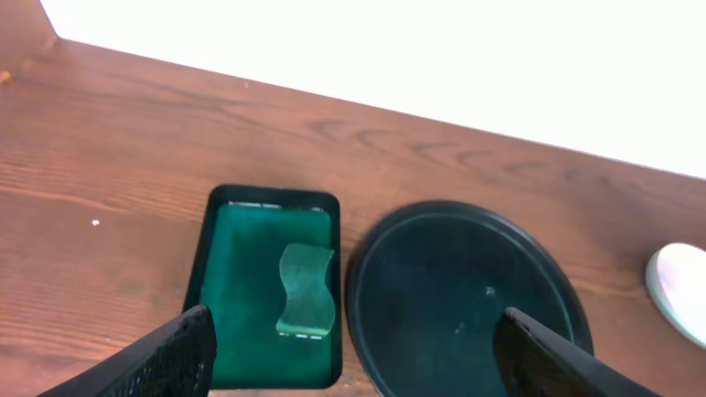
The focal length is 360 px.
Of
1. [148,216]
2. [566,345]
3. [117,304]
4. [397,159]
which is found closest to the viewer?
[566,345]

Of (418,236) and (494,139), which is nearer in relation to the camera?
(418,236)

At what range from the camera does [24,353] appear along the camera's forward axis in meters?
0.390

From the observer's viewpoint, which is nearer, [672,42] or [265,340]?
[265,340]

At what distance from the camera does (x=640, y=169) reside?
0.802 metres

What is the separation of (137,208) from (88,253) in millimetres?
82

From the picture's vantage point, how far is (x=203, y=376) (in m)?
0.089

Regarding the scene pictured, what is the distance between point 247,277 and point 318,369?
15.1 cm

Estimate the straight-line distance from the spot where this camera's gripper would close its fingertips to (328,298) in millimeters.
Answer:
381

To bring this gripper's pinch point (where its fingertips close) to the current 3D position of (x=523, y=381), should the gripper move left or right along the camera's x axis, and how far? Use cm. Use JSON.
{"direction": "right", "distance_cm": 4.0}

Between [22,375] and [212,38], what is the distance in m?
0.568

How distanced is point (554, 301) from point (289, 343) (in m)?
0.407

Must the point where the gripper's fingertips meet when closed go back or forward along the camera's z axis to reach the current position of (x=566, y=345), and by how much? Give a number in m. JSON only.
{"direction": "back", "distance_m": 0.025}

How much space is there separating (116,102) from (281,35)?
1.020 ft

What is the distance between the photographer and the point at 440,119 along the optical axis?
76.0 centimetres

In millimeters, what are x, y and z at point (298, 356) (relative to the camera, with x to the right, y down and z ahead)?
(-71, 194, 439)

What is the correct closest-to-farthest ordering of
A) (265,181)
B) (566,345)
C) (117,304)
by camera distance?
1. (566,345)
2. (117,304)
3. (265,181)

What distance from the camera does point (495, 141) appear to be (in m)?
0.755

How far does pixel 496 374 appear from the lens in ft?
1.545

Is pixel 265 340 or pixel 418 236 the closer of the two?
pixel 265 340

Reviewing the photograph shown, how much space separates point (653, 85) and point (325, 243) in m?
0.668

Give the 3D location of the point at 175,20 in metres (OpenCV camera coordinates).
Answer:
(-0.323, -0.320, 0.636)

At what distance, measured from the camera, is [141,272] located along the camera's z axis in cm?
46.1

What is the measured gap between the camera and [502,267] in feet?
1.873

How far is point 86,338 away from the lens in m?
0.409

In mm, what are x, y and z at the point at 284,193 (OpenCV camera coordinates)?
(-108, -8, 539)

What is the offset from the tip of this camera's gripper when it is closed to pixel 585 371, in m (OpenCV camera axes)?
(0.041, -0.004, -0.034)
